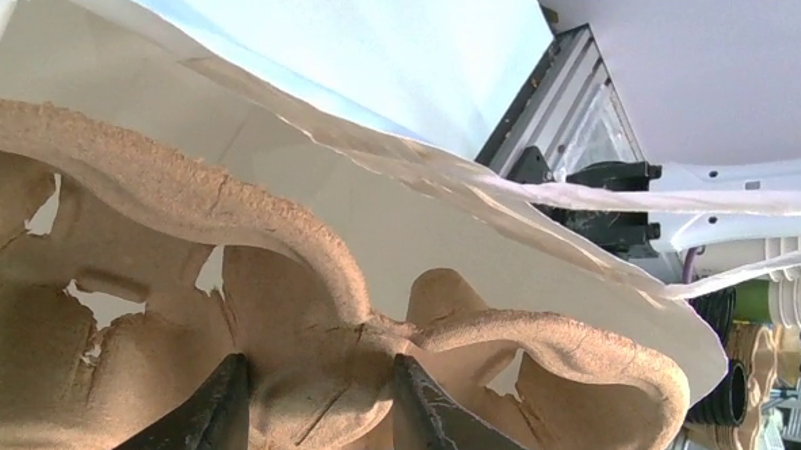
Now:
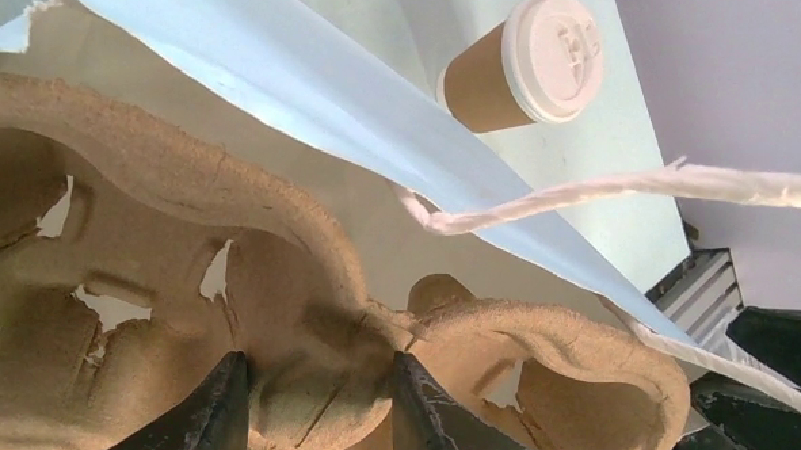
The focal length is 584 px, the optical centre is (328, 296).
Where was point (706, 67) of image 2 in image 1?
out of view
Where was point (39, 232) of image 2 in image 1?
moved
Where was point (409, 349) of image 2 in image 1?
moved
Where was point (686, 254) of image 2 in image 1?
[550, 41]
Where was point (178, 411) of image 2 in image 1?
on the gripper
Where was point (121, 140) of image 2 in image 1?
moved
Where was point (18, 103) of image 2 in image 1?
moved
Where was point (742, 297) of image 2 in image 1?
[608, 71]
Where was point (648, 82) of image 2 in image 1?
out of view
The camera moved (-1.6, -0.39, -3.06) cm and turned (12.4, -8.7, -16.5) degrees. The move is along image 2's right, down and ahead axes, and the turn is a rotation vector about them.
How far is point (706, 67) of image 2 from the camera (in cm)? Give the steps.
In image 1: out of view, so can't triangulate
Estimated depth ≈ 64.2 cm
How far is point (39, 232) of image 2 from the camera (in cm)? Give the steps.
In image 1: it moved, so can't triangulate
Estimated depth ≈ 13.4 cm
